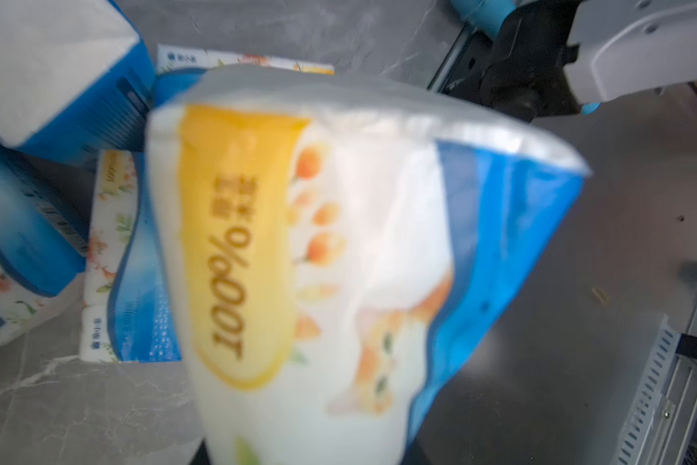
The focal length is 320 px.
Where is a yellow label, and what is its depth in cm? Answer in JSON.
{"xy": [113, 161], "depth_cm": 21.6}
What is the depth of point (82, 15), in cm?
17.8
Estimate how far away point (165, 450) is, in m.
0.294
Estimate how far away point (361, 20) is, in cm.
36.6
